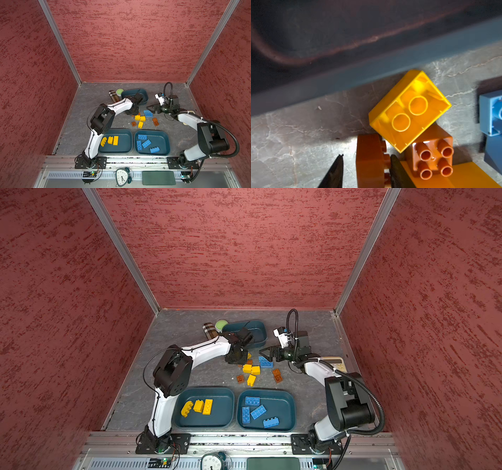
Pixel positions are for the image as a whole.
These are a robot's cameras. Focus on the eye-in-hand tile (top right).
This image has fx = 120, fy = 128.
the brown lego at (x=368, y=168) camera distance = 7.5 centimetres
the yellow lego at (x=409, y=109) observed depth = 8.5 centimetres
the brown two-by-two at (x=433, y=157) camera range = 9.9 centimetres
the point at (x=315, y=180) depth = 11.4 centimetres
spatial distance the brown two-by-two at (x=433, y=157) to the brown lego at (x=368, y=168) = 5.5 centimetres
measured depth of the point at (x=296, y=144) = 10.4 centimetres
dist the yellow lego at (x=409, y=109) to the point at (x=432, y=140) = 3.2 centimetres
